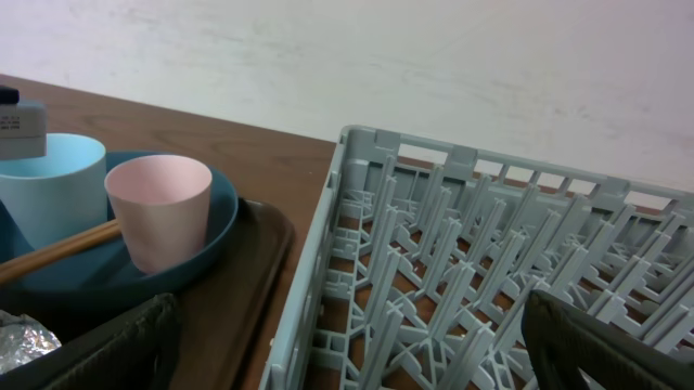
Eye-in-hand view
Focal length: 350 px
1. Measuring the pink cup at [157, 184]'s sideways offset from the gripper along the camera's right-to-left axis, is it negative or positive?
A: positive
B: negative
A: positive
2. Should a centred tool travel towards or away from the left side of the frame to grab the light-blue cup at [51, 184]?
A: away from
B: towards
B: towards
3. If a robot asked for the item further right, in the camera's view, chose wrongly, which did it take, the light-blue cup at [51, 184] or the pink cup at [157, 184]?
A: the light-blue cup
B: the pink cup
A: the light-blue cup
